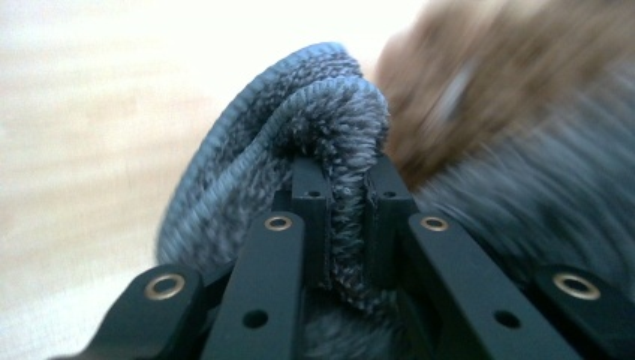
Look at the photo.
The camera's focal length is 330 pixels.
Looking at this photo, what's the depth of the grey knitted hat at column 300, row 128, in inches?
4.0 inches
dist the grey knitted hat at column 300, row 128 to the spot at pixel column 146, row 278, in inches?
2.4 inches
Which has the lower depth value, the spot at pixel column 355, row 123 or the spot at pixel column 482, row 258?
the spot at pixel column 482, row 258
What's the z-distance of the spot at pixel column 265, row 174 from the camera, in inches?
4.3 inches
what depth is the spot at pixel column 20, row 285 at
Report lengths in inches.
5.4 inches
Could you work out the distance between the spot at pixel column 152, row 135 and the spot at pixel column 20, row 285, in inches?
3.7 inches
